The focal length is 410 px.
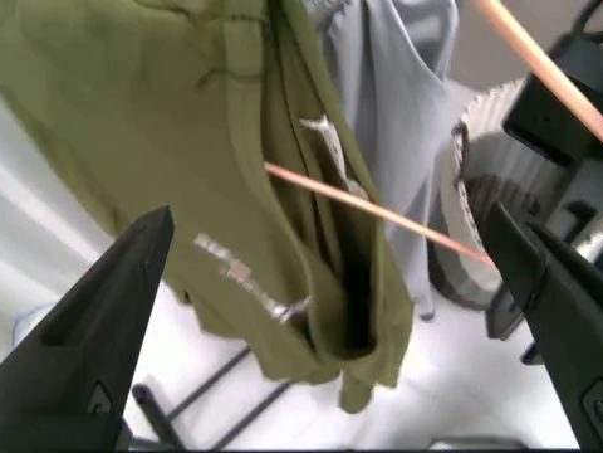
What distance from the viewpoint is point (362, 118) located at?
413mm

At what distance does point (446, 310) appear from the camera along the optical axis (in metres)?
1.16

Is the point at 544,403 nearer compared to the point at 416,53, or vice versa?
the point at 416,53

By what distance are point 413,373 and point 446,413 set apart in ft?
0.39

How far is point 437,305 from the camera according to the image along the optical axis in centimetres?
116.3

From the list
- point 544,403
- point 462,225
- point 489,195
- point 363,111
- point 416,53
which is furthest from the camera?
point 489,195

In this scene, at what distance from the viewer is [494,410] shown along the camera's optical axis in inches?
39.63

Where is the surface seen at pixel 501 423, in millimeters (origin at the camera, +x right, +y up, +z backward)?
(488, -479, -990)

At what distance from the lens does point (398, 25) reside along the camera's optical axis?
315 mm

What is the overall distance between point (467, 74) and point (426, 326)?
3.458ft

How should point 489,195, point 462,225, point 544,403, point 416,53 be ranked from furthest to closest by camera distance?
point 489,195, point 544,403, point 462,225, point 416,53

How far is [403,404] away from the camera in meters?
1.04

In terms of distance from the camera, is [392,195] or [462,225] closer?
[392,195]

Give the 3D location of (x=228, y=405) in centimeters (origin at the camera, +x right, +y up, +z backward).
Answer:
(-19.6, -48.0, -108.4)

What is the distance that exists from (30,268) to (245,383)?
0.69 metres

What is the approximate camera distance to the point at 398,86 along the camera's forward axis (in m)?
0.35

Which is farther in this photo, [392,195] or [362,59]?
[392,195]

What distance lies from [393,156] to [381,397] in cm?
81.9

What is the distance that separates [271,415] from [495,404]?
564mm

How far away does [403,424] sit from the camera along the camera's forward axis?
101.4 cm

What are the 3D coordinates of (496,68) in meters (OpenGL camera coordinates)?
(0.728, 0.588, -1.526)

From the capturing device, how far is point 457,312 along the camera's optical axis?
1147 mm

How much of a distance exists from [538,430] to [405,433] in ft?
1.03
